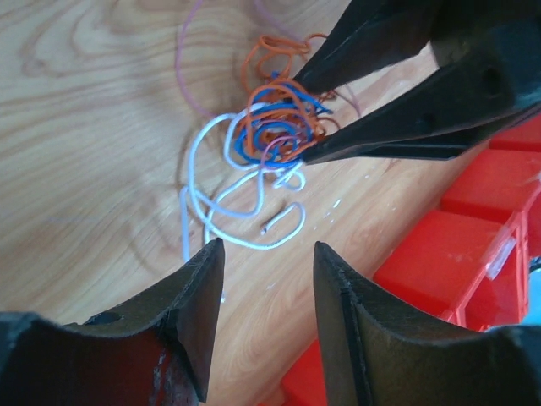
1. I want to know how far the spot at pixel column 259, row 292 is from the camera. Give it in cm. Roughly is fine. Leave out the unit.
24
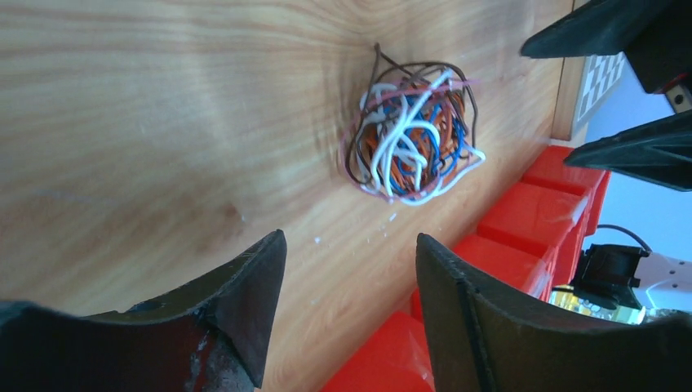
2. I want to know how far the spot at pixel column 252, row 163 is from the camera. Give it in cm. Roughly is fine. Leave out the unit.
15
